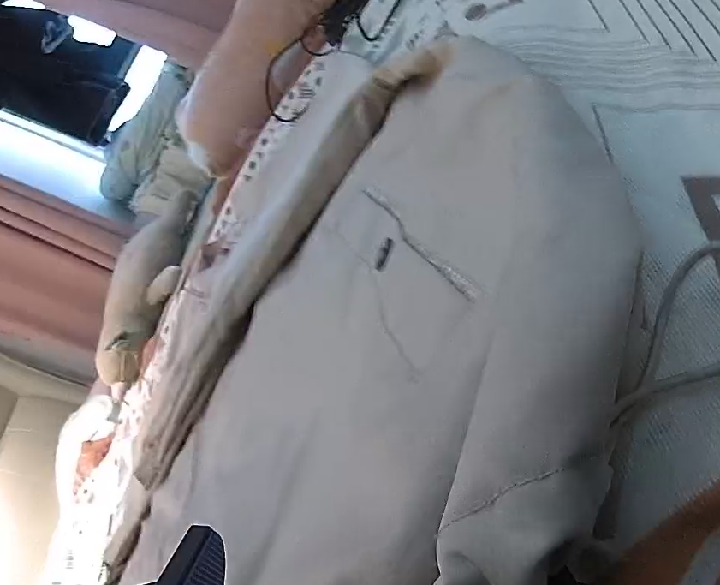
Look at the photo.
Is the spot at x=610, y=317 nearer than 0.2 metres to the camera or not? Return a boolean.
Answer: True
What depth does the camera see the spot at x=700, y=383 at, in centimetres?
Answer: 10.0
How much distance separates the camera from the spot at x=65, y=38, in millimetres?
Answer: 1658
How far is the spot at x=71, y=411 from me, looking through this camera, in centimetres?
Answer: 180.8
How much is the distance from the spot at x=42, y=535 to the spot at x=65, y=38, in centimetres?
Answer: 173.3
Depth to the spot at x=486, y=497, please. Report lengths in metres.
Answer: 0.087
